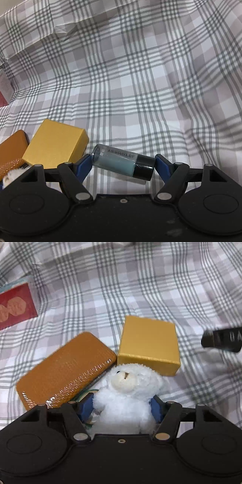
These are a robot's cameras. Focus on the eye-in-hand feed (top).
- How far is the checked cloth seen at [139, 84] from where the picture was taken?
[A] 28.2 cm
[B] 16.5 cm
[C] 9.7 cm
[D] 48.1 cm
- [A]
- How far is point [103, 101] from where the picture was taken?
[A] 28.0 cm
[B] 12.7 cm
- [A]
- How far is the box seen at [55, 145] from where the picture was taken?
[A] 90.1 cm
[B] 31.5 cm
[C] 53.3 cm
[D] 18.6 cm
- [D]
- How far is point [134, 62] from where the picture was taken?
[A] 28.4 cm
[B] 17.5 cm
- [A]
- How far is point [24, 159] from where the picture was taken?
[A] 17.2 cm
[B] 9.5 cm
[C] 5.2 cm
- [A]
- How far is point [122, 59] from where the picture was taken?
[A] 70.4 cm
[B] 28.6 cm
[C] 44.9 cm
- [B]
